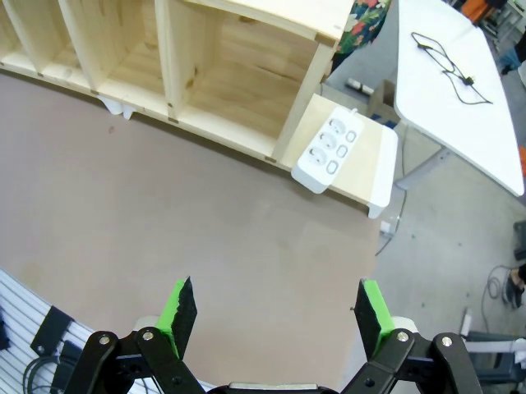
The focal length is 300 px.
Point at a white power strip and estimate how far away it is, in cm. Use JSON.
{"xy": [316, 168], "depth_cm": 49.2}
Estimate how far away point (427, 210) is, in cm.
171.8
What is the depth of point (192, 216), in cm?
52.3
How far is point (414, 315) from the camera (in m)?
1.463
